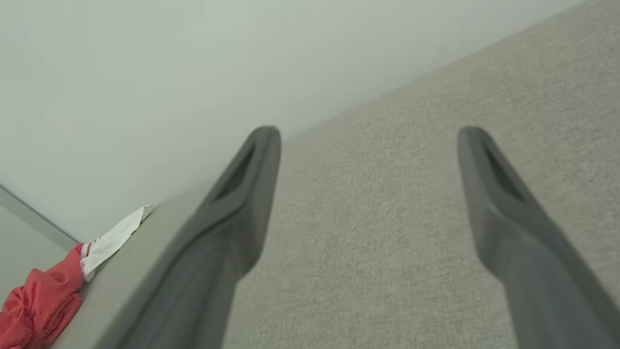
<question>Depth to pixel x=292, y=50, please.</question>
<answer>65.7 cm</answer>
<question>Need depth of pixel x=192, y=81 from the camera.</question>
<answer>74.1 cm</answer>
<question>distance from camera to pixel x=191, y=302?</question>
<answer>7.2 cm</answer>
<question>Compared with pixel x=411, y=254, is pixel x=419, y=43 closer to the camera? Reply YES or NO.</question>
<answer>NO</answer>
